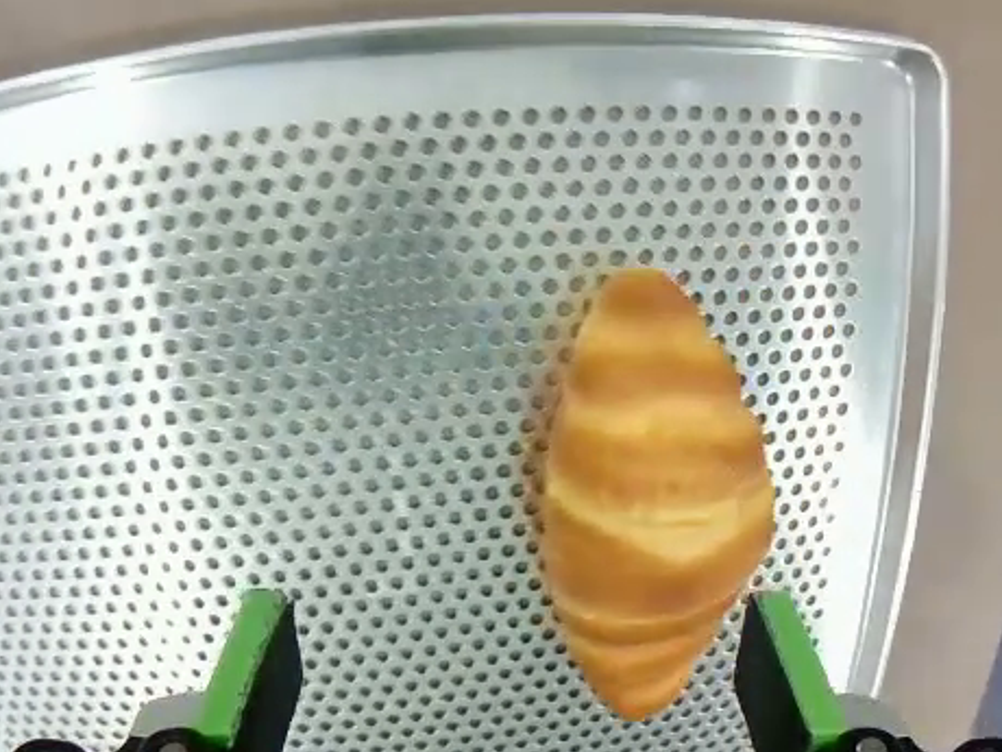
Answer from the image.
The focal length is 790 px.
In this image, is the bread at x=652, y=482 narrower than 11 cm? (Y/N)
Y.
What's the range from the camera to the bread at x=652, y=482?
203 mm.
